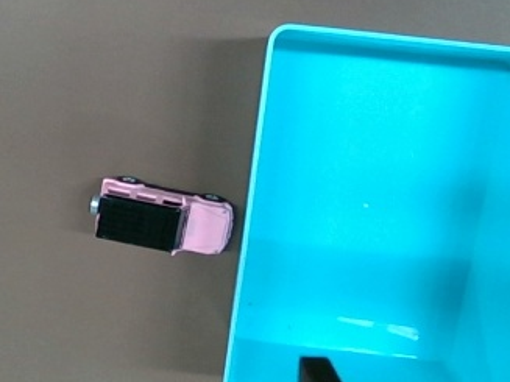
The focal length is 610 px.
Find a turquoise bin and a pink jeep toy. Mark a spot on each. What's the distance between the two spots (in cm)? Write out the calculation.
Turquoise bin: at (414, 159), depth: about 53.1 cm
Pink jeep toy: at (139, 214), depth: about 50.8 cm
Gap across the image: about 24.5 cm
Depth gap = 53.1 - 50.8 = 2.3 cm
Distance = sqrt(gap across the image^2 + depth gap^2) = sqrt(24.5^2 + 2.3^2) = 24.6 cm
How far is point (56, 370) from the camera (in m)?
0.594
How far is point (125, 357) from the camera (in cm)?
58.6
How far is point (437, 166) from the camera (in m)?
0.530
